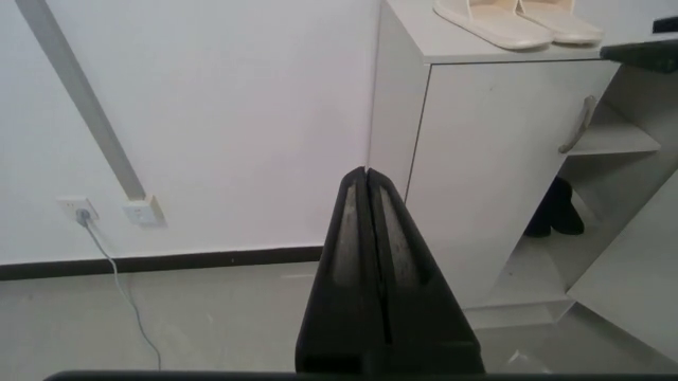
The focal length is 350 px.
The shelf at pixel column 625, row 133 appears at a camera distance of twenty-three inches.
The surface at column 91, row 132 appears at a camera distance of twenty-four inches.
The surface at column 225, row 224 appears at a camera distance of thirty-three inches.
The surface at column 549, row 38 appears at a camera distance of fourteen inches.
The surface at column 473, row 261 appears at a camera distance of twenty-five inches.
